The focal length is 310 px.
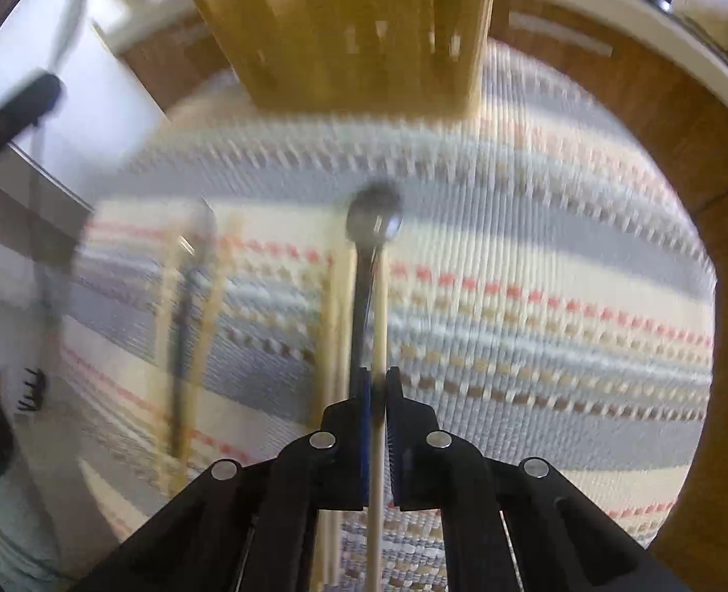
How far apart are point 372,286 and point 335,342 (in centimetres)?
3.5

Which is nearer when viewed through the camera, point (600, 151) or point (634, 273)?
point (634, 273)

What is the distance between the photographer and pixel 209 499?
55 mm

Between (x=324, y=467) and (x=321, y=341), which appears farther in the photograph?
(x=321, y=341)

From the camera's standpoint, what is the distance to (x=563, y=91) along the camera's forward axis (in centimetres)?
19.2

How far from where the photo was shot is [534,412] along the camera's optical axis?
13.9cm

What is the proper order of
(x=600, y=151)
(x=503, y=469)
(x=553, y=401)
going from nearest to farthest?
(x=503, y=469), (x=553, y=401), (x=600, y=151)

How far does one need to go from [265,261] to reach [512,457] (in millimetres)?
177

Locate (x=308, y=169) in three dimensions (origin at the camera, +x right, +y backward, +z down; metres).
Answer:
(-0.038, -0.196, -0.085)

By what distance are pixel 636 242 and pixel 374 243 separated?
0.18 metres

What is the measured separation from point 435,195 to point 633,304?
0.479ft

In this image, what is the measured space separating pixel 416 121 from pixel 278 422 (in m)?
0.21

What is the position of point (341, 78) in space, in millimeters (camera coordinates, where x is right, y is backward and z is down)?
(-18, -189, -158)

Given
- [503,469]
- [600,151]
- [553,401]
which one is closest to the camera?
[503,469]

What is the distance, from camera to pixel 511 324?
0.15 metres

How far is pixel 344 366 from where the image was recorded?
15.6 cm

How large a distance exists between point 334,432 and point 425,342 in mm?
84

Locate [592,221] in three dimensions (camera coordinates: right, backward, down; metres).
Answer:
(0.147, -0.160, -0.050)

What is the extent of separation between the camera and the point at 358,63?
172 millimetres

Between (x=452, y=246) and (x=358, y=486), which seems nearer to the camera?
(x=358, y=486)

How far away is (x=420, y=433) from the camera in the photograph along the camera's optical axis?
8.3 centimetres

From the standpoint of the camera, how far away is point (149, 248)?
20.2cm

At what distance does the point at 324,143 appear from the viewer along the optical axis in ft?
0.66
